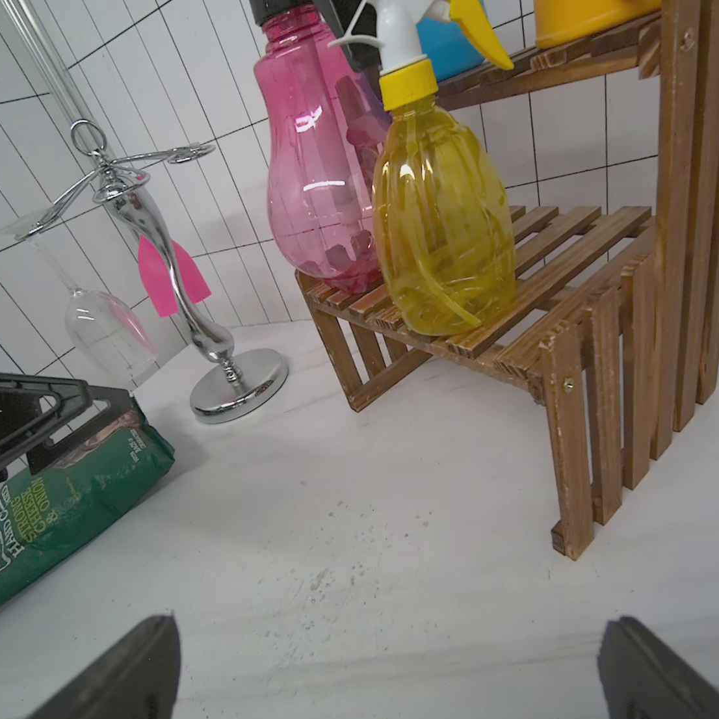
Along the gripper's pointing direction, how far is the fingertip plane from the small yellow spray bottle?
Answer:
Approx. 21.1 cm.
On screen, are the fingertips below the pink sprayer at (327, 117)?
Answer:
Yes.
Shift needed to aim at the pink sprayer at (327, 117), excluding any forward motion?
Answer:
5.1 cm left and 11.3 cm up, roughly.
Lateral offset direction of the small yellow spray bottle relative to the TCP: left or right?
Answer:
From what I can see, right.
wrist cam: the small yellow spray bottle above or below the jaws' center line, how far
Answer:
Shift 6.8 cm up to line up.
